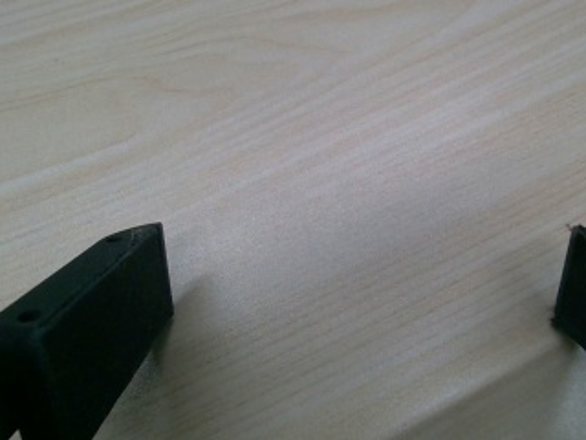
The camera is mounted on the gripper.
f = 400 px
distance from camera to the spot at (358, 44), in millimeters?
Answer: ~137mm
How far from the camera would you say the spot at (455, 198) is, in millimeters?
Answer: ~107mm
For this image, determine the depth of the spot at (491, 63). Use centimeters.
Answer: ~12.8cm
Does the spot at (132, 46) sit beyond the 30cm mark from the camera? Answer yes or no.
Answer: no
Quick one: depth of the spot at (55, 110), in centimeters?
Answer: ~13.5cm
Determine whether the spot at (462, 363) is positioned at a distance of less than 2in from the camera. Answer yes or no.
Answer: no
